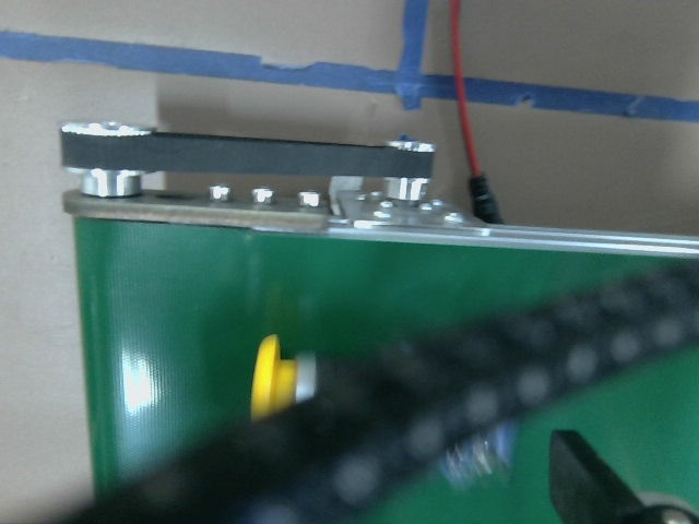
Camera-to-yellow cap near (273, 377) range? Tell me briefly. Answer: Depth: 160 millimetres.
what depth is the surface at (274, 492) at
Tell me briefly. Answer: 126 millimetres or so.
In this image, is the surface at (628, 55) over 530 millimetres away from the camera? Answer: no
Is it the surface at (19, 188) or the surface at (94, 415) that's farther from the camera? Answer in a sentence. Answer: The surface at (19, 188) is deeper.
What's the camera depth reading for the surface at (175, 111)? Tell me briefly. Answer: Around 211 millimetres.
